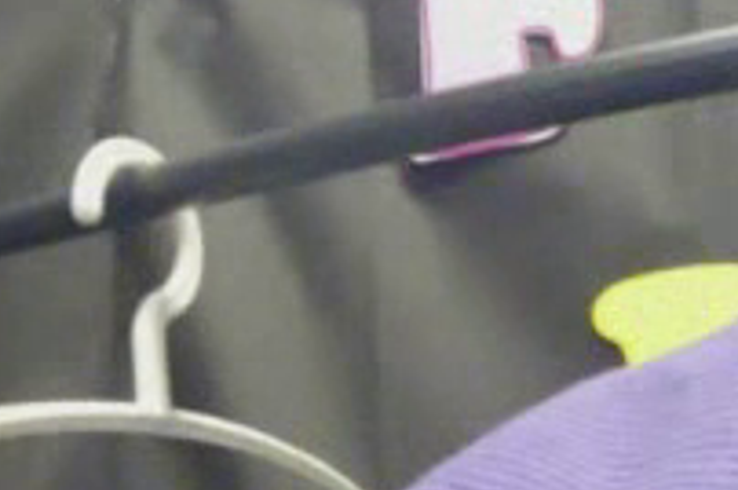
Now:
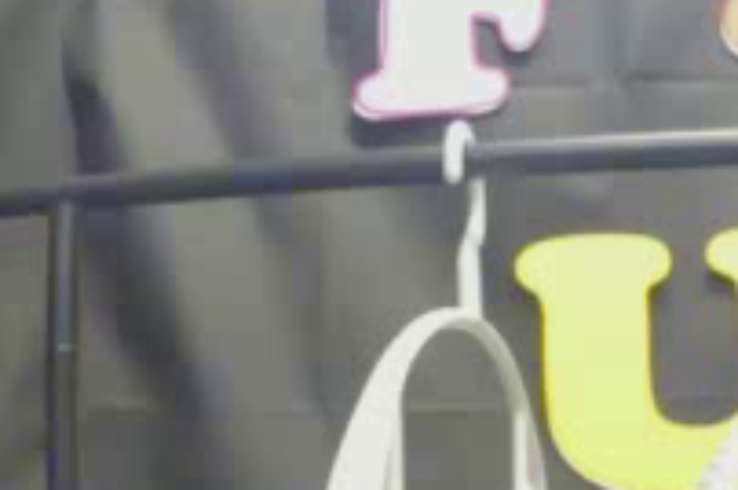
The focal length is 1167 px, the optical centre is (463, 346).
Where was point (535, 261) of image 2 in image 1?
[615, 303]
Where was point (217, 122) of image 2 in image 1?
hidden
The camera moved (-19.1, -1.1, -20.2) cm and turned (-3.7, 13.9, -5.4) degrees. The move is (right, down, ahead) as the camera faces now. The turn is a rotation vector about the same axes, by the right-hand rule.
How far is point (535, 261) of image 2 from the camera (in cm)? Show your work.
Match in image 1: (615, 303)
Lens distortion: too large to triangulate
Depth ≈ 123.8 cm
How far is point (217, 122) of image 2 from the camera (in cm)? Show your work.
Match in image 1: hidden, so can't triangulate
Depth ≈ 133.1 cm
